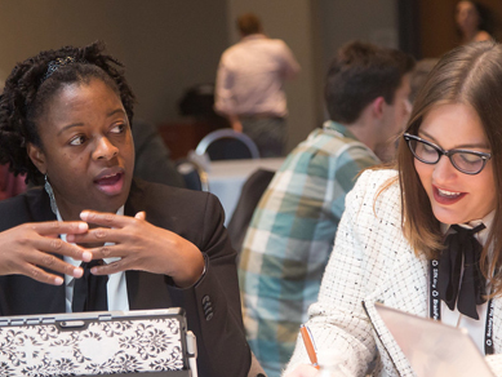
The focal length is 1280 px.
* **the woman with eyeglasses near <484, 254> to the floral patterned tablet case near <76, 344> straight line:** 72 centimetres.
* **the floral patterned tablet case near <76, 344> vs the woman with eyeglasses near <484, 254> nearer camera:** The floral patterned tablet case.
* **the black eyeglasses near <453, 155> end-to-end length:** 13 centimetres.
